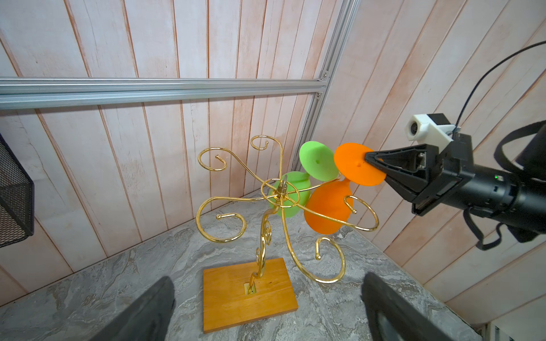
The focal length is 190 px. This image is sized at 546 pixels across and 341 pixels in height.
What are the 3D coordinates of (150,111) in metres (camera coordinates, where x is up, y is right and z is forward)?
(0.124, -0.241, 0.396)

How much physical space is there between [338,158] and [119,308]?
0.516 m

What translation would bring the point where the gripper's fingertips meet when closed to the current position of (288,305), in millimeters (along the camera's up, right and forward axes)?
(-233, 49, 352)

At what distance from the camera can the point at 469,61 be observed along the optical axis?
0.444m

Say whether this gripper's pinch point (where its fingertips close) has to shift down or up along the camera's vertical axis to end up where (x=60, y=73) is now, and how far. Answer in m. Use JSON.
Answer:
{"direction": "up", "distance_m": 0.197}

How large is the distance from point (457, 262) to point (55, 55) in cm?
99.1

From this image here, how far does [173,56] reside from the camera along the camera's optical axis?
0.374m

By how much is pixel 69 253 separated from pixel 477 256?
1.018 m

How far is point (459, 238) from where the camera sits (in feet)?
1.769

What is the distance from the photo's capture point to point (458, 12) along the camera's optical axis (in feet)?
1.428

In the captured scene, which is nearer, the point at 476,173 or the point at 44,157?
the point at 476,173

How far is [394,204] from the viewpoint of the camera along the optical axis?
2.109 feet

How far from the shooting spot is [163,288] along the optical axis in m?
0.085

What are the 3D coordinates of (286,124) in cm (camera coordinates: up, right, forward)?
(17.7, 7.2, 71.1)

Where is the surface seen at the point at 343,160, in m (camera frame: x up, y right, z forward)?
(0.020, 0.112, 0.282)

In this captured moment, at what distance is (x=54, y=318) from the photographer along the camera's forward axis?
1.211ft

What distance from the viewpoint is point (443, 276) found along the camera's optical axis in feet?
1.930

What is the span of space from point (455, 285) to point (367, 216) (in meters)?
0.292

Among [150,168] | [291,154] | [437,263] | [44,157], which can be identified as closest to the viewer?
[44,157]

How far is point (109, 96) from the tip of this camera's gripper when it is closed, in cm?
36.8

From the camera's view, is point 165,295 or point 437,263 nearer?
point 165,295

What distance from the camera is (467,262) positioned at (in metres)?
0.539

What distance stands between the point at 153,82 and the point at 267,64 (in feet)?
0.999

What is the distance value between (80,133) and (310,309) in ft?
1.944

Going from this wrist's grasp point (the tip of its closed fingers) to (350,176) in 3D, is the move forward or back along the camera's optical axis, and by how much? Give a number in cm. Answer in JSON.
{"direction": "forward", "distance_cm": 17.3}

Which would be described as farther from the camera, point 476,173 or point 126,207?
point 126,207

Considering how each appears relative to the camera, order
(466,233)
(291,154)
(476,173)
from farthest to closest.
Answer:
(291,154)
(466,233)
(476,173)
